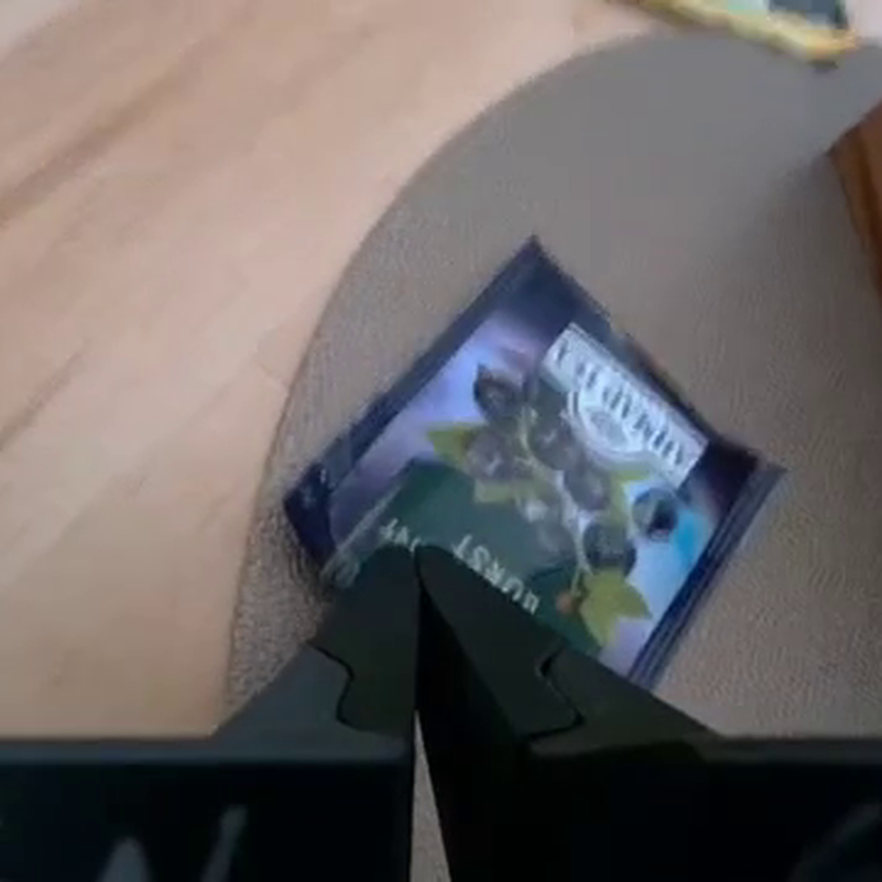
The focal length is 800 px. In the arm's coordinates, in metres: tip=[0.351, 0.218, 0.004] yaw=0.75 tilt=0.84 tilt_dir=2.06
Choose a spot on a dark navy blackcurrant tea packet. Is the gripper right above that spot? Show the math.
Dark navy blackcurrant tea packet: pixel (547, 454)
Going straight down, the gripper lands at: (392, 604)
Offset right in the picture ≈ 0.026 m
Offset up in the picture ≈ 0.025 m
Picture right, in the arm's axes = (cos(yaw), sin(yaw)) = (cos(0.75), sin(0.75)) = (0.732, 0.682)
Picture up, in the arm's axes = (-sin(yaw), cos(yaw)) = (-0.682, 0.732)
Move = offset right * picture right + offset up * picture up = 0.026 * (0.732, 0.682) + 0.025 * (-0.682, 0.732) = (0.002, 0.036) m
Goal = tip + move = (0.351, 0.218) + (0.002, 0.036) = (0.353, 0.254) m
Length of the move = sqrt(0.002^2 + 0.036^2) = 0.036 m
Lined up (within 0.02 m)? 0.036 >= 0.02, so no
